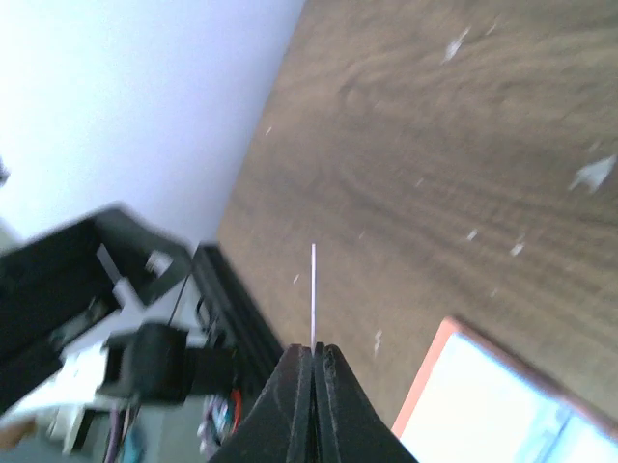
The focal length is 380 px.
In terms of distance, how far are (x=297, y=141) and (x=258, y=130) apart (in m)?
0.146

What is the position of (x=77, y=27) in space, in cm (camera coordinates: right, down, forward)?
(-31.9, -28.4, 51.8)

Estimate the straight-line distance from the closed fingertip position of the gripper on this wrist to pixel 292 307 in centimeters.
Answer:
33.0

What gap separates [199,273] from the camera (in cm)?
61.9

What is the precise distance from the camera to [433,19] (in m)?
0.339

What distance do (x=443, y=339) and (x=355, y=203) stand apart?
0.523ft

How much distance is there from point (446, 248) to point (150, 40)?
1.752 feet

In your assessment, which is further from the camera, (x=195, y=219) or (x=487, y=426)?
(x=195, y=219)

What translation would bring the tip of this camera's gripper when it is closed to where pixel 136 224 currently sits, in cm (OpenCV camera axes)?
(-9.6, -3.8, 11.4)

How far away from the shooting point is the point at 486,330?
0.236m

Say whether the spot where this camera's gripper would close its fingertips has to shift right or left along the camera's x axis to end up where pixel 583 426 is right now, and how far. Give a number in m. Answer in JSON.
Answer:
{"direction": "right", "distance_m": 0.129}

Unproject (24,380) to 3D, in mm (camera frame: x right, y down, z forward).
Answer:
(-143, 76, 189)

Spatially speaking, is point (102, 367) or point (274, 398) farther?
point (102, 367)

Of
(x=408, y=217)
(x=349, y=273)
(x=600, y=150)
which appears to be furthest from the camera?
(x=349, y=273)

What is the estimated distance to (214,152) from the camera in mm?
666

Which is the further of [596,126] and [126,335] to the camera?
[126,335]

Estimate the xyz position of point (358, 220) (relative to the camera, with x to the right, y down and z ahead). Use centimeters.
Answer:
(4.9, -1.1, 36.2)

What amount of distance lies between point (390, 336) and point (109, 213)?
21.9 centimetres

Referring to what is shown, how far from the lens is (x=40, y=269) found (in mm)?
202

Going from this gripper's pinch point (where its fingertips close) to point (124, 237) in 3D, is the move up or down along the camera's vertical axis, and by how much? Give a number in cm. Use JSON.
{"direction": "up", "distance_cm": 3.1}

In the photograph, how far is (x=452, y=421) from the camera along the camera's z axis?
0.230 m

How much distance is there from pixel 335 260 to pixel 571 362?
215 mm

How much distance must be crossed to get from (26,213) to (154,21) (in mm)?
352

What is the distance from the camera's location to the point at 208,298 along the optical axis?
1.868ft

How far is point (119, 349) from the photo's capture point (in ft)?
1.247

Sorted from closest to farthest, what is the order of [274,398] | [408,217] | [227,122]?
[274,398] < [408,217] < [227,122]

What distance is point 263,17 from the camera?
2.016 feet
